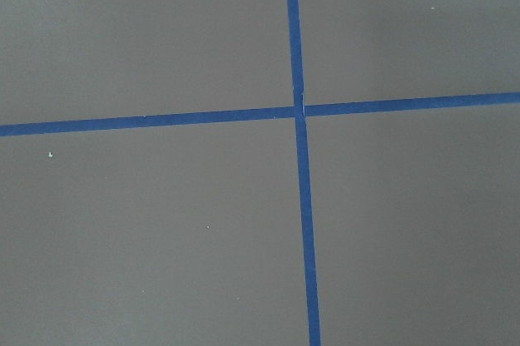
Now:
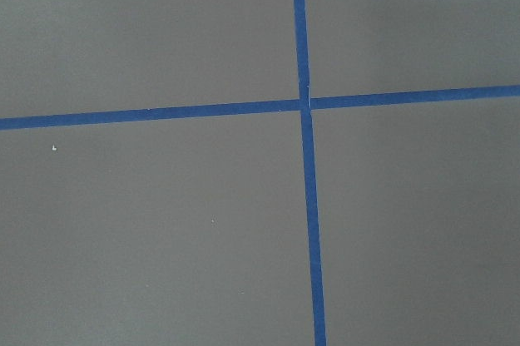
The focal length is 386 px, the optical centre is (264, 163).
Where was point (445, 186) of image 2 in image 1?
[438, 193]
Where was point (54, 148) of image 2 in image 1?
[50, 155]
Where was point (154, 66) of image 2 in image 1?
[150, 74]
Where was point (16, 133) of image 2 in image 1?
[13, 140]
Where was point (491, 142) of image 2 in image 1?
[483, 149]
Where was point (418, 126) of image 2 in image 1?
[412, 133]
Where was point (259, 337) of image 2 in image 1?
[254, 342]
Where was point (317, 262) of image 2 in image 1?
[311, 268]
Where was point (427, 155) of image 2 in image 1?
[420, 162]
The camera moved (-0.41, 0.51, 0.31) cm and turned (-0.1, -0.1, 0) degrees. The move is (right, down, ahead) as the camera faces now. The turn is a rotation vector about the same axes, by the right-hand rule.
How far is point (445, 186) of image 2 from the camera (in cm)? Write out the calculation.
Match in image 1: (438, 193)
Lens distortion: small
With the camera's turn undone = (438, 193) rotated by (0.1, 0.1, 0) degrees = (439, 192)
Disparity in x = 439 − 445 = -6 px, too small to triangulate
Depth by eye ≈ 33.9 cm
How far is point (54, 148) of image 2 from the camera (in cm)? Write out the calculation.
Match in image 1: (50, 155)
Lens distortion: small
With the camera's turn undone = (50, 155) rotated by (0.1, 0.1, 0) degrees = (51, 154)
Disparity in y = 154 − 148 = 6 px, too small to triangulate
Depth by eye ≈ 34.3 cm
